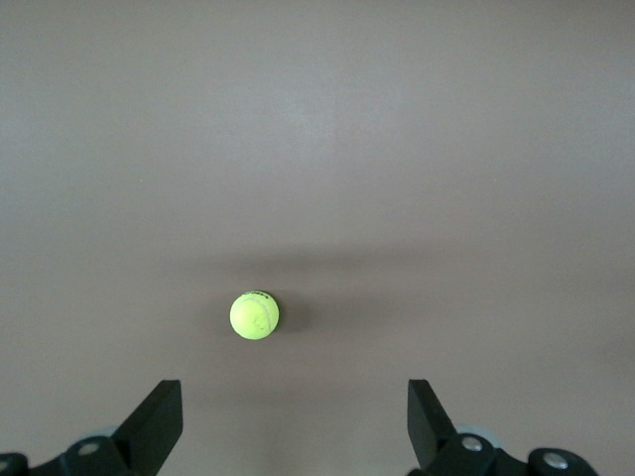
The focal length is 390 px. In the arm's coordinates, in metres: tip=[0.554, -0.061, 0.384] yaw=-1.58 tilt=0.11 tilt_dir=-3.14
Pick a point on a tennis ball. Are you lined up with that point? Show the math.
Tennis ball: pixel (254, 312)
Going straight down, the gripper lands at: (312, 231)
Offset right in the image ~ -0.076 m
Offset up in the image ~ -0.094 m
Image right, in the arm's axes = (cos(yaw), sin(yaw)) = (cos(-1.58), sin(-1.58)) = (-0.009, -1.000)
Image up, in the arm's axes = (-sin(yaw), cos(yaw)) = (1.000, -0.009)
Move = offset right * image right + offset up * image up = -0.076 * (-0.009, -1.000) + (-0.094) * (1.000, -0.009) = (-0.093, 0.077) m
New position = tip + move = (0.554, -0.061) + (-0.093, 0.077) = (0.461, 0.016) m
Length of the move = sqrt((-0.093)**2 + 0.077**2) = 0.121 m
Lined up (within 0.02 m)? 0.121 >= 0.02, so no
